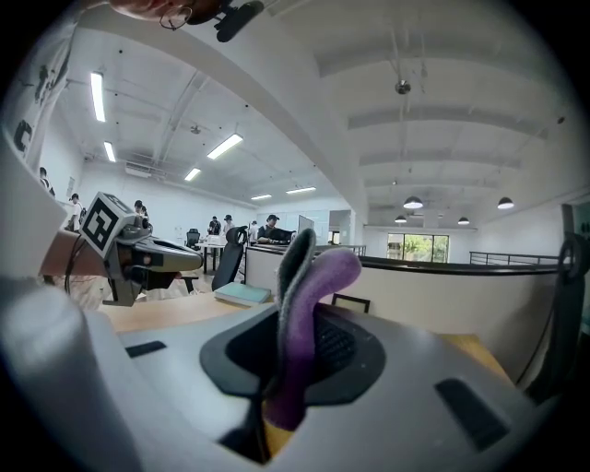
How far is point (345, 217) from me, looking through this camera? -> 16.0 feet.
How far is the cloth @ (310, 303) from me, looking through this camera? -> 0.3 feet.
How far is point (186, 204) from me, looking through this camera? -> 14.9 feet.
